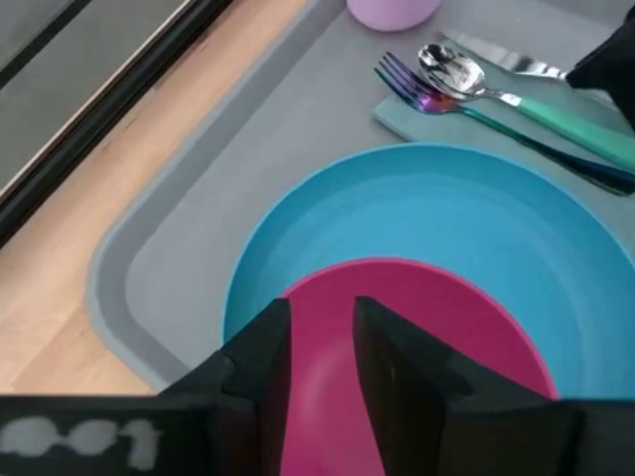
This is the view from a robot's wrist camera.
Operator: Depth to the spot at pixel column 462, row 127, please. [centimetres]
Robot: 34.0 cm
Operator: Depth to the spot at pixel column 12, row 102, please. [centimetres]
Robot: 150.8 cm
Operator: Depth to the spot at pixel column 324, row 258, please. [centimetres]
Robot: 30.8 cm
